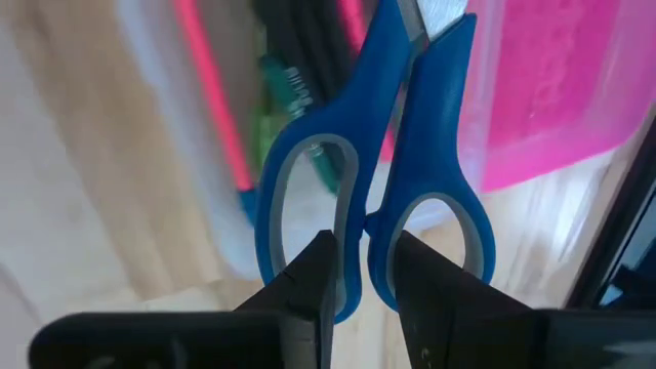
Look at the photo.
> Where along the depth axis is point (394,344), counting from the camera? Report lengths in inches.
11.5 in.
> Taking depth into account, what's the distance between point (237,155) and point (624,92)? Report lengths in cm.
24.4 cm.
